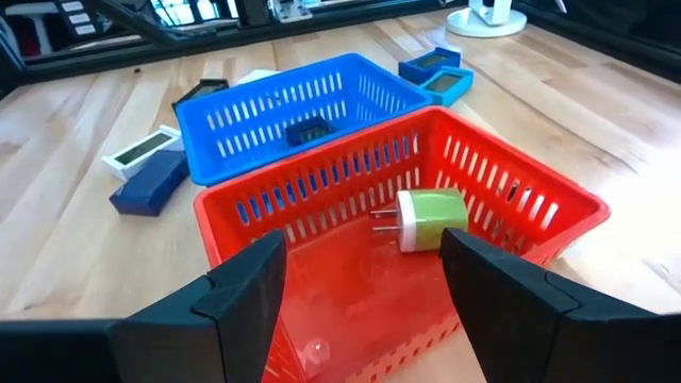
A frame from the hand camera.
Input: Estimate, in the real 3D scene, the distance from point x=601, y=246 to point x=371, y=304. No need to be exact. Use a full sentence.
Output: Point x=371, y=304 lies at a distance from point x=601, y=246 of about 14 centimeters.
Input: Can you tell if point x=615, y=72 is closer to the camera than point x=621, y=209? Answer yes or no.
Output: No
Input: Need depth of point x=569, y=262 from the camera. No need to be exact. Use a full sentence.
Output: The range from the camera to point x=569, y=262 is 19 centimeters.
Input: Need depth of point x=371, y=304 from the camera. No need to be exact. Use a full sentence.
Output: The range from the camera to point x=371, y=304 is 18 centimeters.
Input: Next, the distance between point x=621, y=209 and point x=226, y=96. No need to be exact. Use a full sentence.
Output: The real-world distance between point x=621, y=209 and point x=226, y=96 is approximately 28 centimeters.
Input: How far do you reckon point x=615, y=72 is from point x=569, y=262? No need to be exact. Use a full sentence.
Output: The Euclidean distance from point x=615, y=72 to point x=569, y=262 measures 27 centimeters.
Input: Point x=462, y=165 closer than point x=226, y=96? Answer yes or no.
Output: Yes
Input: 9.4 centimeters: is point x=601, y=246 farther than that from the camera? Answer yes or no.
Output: Yes
